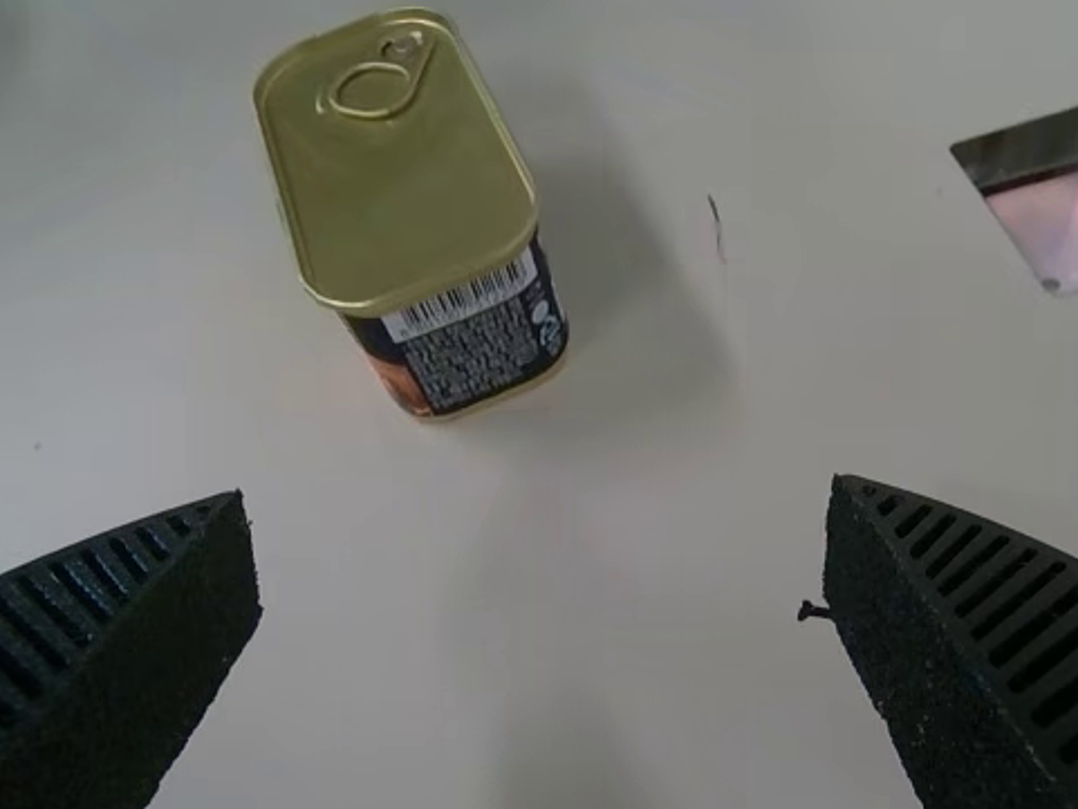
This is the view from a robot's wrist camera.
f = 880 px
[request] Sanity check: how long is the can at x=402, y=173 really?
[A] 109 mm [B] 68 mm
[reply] A
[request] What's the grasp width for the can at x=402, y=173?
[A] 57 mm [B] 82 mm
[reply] A
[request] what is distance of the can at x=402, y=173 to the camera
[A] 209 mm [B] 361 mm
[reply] A
